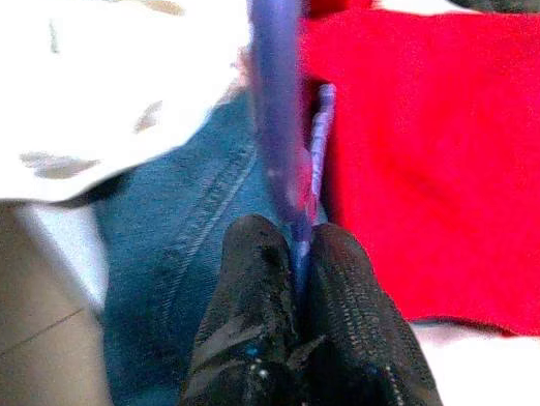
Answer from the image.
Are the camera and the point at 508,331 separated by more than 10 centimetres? Yes.
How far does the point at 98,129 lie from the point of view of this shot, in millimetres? 192 millimetres.
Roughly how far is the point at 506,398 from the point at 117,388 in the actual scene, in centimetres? 17.4 centimetres.
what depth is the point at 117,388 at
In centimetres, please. 17.3 centimetres.
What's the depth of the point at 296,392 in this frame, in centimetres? 6.3 centimetres.
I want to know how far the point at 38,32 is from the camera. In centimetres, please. 19.9 centimetres.
